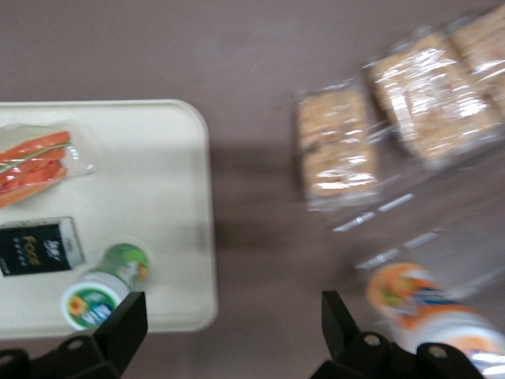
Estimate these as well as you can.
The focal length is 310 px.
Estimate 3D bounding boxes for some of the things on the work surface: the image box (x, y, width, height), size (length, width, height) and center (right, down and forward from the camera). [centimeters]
- clear plastic bag: [297, 82, 80, 128]; [10.8, 6.6, 6.0]; [7.7, -4.3, 29.2] cm
- clear plastic bag: [367, 29, 135, 138]; [11.1, 7.8, 5.6]; [16.6, -8.5, 28.5] cm

